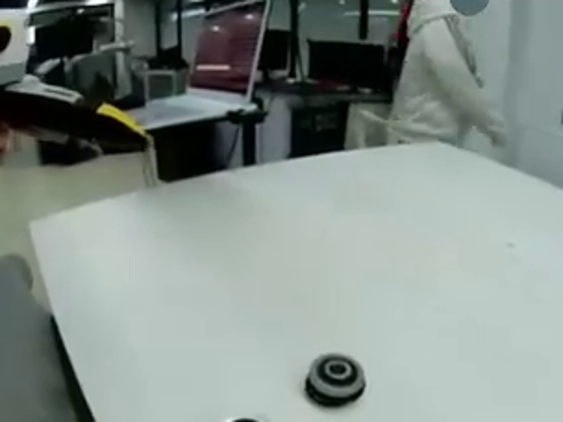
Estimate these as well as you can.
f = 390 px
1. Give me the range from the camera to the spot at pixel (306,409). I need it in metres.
0.254 m
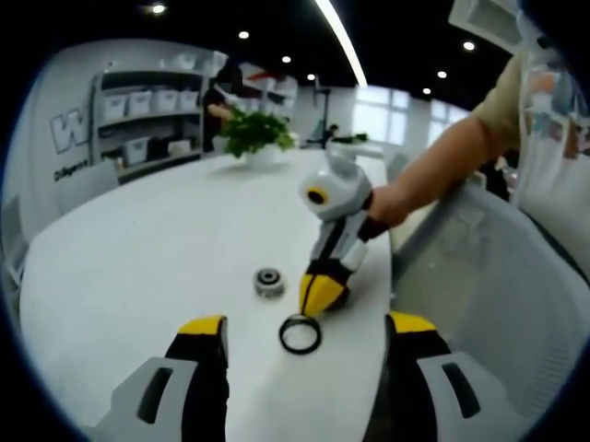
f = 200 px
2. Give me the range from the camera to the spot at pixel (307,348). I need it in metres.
0.178 m
